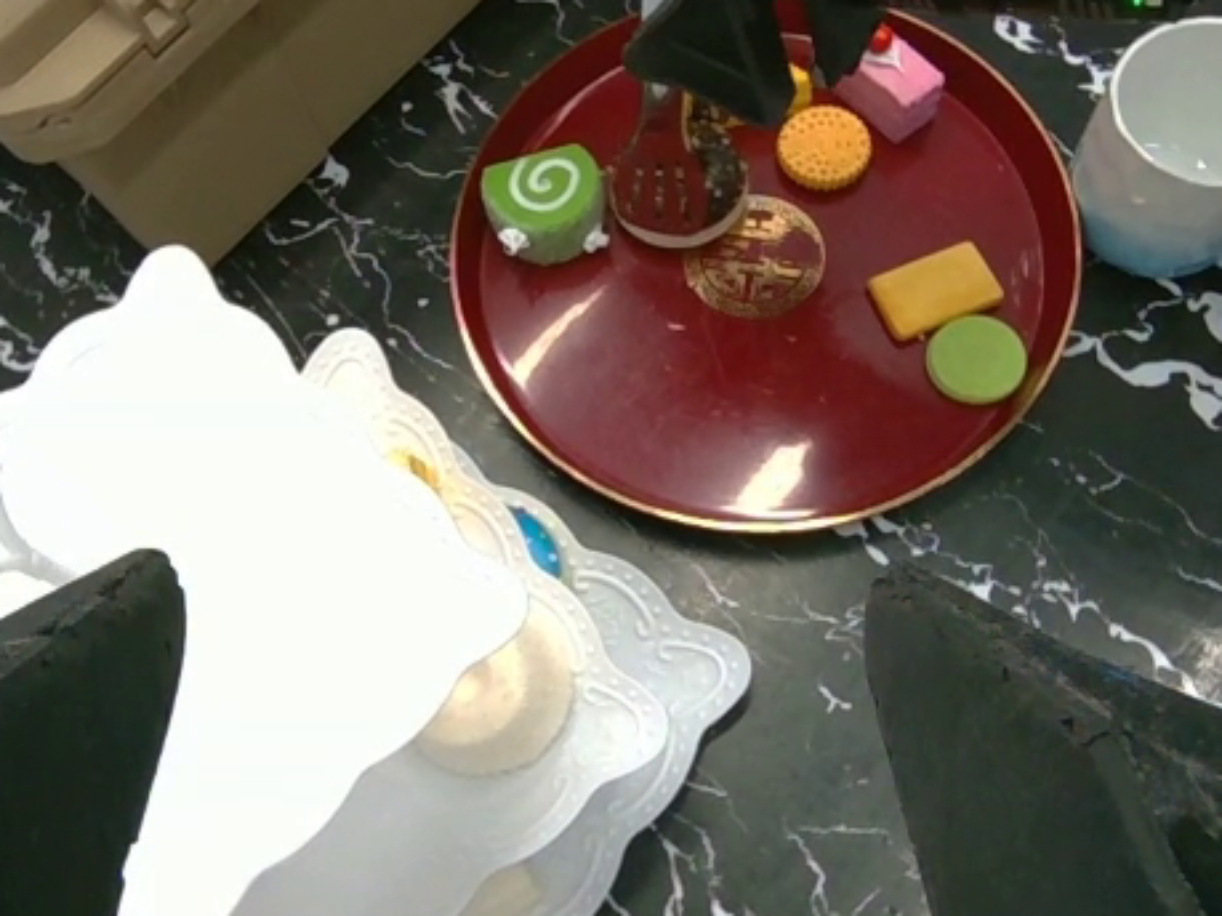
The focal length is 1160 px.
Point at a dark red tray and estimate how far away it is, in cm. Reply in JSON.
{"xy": [744, 411], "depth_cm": 55.2}
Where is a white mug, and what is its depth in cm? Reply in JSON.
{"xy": [1212, 118], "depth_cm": 51.7}
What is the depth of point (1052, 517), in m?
0.52
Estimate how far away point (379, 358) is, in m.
0.43
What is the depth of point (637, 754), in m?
0.36
